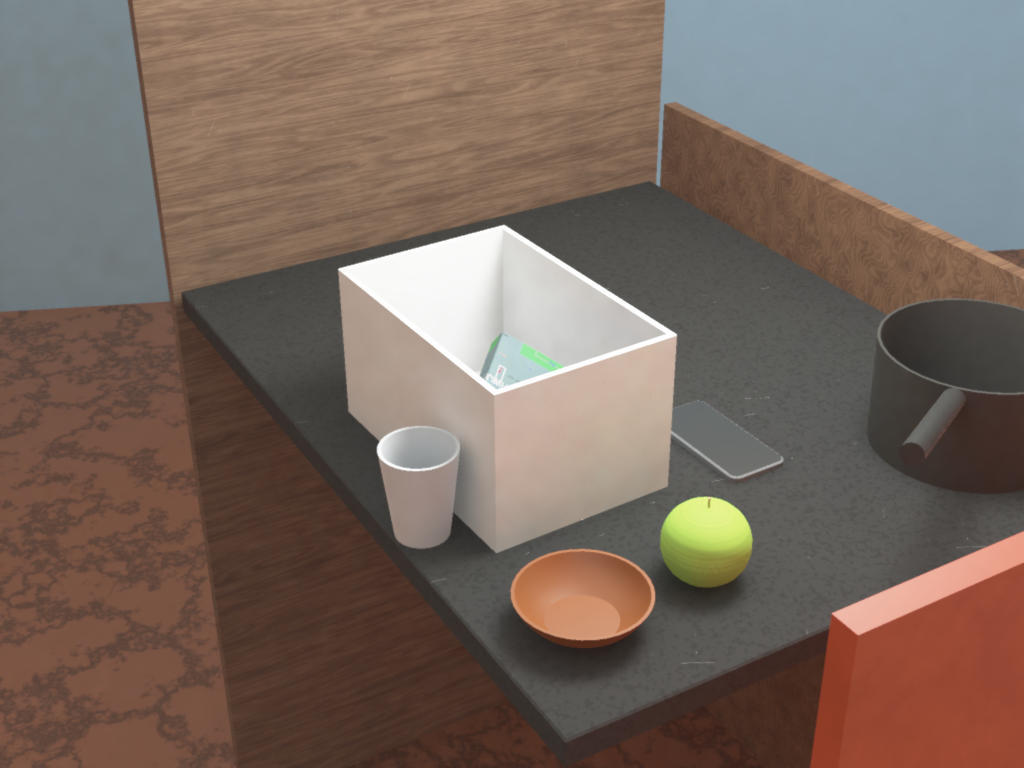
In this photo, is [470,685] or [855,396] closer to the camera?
[855,396]

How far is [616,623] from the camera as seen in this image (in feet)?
3.980

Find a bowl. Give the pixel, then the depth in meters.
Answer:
(582, 597), 1.244 meters

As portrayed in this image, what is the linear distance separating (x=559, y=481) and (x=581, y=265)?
1.914 feet

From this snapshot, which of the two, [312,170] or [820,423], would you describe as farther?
[312,170]

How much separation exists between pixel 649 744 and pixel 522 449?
122.5 cm

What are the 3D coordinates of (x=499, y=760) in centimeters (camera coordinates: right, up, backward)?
(-2.0, -61.7, -231.7)

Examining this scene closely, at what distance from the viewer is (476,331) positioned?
5.143 feet

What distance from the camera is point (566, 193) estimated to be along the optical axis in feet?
6.629

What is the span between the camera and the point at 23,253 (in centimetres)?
364.3

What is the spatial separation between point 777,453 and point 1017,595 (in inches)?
25.77

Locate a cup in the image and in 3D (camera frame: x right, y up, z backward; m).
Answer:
[420, 489], at (-0.082, -0.095, -1.270)

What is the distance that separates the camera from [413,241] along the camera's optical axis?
190.7cm

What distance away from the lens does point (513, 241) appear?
1513 millimetres

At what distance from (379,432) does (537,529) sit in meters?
0.233

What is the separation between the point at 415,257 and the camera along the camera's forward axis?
4.854 feet

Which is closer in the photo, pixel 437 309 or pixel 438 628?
pixel 437 309

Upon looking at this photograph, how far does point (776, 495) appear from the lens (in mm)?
1385

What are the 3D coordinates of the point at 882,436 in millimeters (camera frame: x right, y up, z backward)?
(375, -53, -1431)
